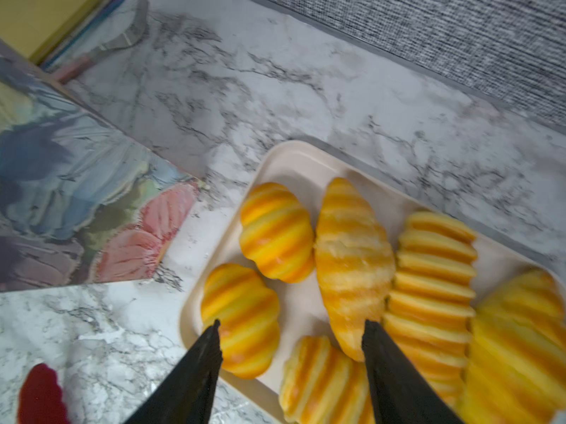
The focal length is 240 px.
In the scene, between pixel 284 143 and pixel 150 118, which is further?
pixel 150 118

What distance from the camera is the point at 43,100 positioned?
0.110 meters

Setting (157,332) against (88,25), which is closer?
(157,332)

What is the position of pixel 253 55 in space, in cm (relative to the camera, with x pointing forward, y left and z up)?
(28.4, 3.5, 17.7)

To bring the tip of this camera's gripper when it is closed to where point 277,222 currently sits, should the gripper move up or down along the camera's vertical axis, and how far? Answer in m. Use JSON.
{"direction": "up", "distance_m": 0.040}

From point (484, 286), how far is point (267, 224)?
206 millimetres

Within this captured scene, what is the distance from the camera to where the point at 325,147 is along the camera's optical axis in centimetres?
25.5

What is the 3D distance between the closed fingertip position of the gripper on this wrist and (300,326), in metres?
0.142

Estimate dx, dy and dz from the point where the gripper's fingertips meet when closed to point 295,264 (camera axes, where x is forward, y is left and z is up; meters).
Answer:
(0.107, -0.007, 0.007)

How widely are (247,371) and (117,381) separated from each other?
0.471 ft

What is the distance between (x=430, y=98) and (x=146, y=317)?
36.8 centimetres

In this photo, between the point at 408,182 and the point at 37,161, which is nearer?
the point at 37,161

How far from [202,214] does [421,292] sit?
0.216 metres

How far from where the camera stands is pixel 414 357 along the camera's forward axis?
179 mm

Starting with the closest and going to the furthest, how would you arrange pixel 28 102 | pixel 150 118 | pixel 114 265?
pixel 28 102 → pixel 114 265 → pixel 150 118

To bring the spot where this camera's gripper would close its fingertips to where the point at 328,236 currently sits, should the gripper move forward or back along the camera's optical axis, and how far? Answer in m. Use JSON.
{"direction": "forward", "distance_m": 0.099}

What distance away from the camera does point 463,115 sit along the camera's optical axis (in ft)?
0.798

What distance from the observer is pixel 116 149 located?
153mm

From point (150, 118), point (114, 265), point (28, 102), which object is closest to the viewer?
point (28, 102)

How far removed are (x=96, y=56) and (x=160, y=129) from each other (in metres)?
0.139

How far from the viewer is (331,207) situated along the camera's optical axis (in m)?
0.203

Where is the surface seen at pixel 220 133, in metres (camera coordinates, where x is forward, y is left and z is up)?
(0.271, 0.070, 0.084)

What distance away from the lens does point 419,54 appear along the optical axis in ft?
0.865

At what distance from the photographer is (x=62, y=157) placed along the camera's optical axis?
132 mm

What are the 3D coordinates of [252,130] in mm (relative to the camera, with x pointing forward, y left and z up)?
(268, 34, 86)

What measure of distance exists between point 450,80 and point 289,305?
284mm

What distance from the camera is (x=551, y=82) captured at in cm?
22.5
